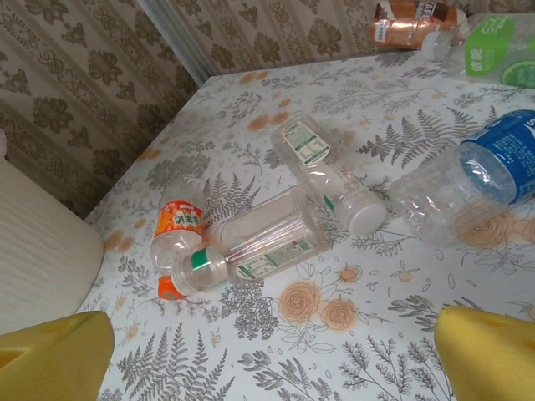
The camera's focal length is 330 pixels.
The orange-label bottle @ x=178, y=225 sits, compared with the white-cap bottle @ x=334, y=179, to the left in the photo.
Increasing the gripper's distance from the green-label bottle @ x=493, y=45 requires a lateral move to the left.
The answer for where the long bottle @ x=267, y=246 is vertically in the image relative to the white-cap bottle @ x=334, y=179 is down.
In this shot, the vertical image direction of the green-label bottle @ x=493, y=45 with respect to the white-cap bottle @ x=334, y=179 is up.
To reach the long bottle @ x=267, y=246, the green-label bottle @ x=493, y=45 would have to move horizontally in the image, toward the left.
